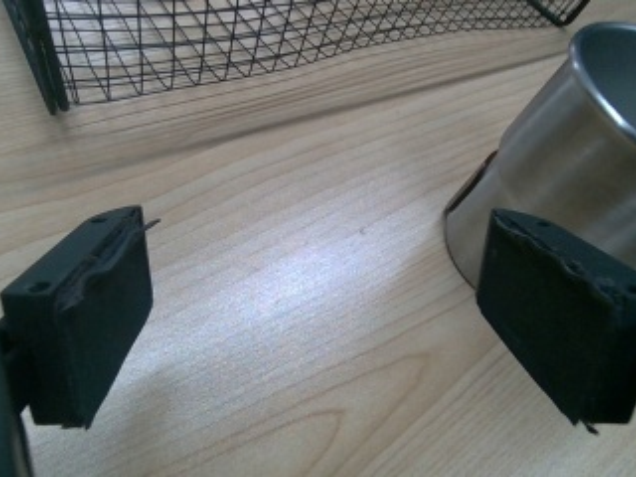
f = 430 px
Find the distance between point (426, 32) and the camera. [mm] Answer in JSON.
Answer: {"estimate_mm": 288}
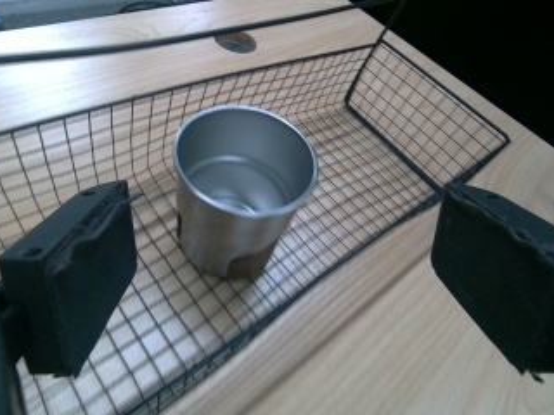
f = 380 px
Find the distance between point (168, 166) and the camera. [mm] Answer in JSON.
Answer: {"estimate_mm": 293}
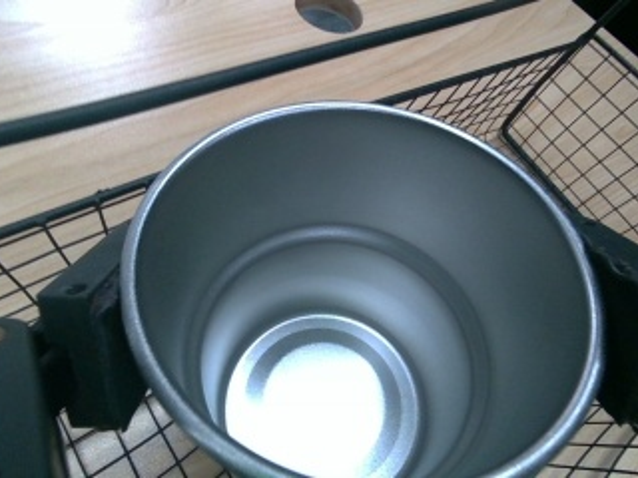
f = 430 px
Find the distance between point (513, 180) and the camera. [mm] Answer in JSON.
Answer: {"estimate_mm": 86}
